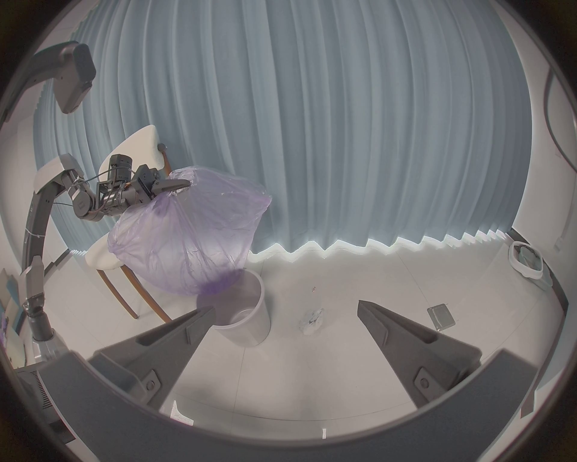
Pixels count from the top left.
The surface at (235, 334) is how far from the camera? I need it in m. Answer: 0.405 m.
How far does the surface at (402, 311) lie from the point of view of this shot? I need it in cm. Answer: 53.5 cm.
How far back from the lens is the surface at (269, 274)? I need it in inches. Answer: 31.0 in.
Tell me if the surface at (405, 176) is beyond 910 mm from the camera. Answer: Nope.
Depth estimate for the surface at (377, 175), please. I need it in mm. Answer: 649 mm.
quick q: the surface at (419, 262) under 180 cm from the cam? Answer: Yep.
